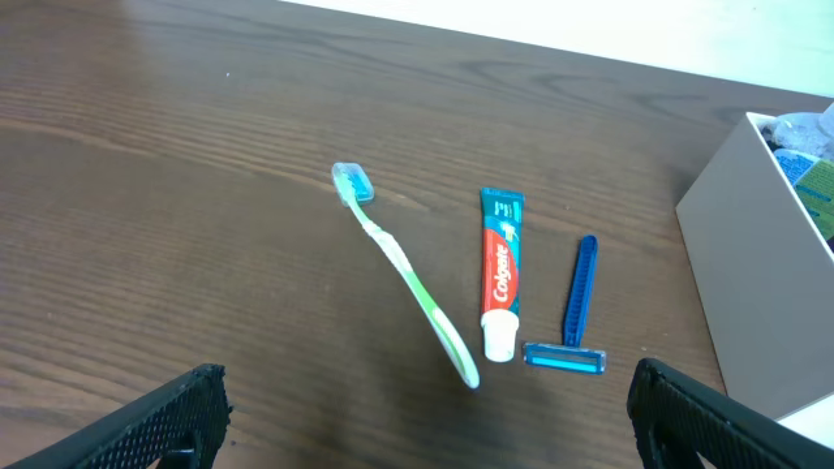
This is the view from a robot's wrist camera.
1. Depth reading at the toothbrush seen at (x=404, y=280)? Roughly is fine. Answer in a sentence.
The toothbrush seen at (x=404, y=280) has a depth from the camera of 28 centimetres.
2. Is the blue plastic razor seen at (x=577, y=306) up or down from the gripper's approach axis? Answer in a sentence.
To aim directly at the blue plastic razor seen at (x=577, y=306), the end effector must shift, in its own frame, down.
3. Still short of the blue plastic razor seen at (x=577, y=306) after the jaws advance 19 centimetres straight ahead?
no
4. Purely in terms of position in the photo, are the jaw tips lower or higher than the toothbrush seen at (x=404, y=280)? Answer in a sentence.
In the photo, the jaw tips appear lower than the toothbrush seen at (x=404, y=280).
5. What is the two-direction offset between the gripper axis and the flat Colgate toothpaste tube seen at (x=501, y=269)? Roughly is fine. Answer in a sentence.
In the end effector's frame, pointing the fingers straight at the flat Colgate toothpaste tube seen at (x=501, y=269) calls for a shift of 5 centimetres right and 6 centimetres down.
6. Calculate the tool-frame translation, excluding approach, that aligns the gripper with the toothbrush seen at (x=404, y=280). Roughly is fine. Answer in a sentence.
The alignment correction needed for the toothbrush seen at (x=404, y=280) in gripper coordinates is 1 centimetre left and 8 centimetres down.
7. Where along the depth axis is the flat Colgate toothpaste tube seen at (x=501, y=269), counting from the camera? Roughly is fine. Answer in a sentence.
The z-distance from the camera to the flat Colgate toothpaste tube seen at (x=501, y=269) is 26 centimetres.
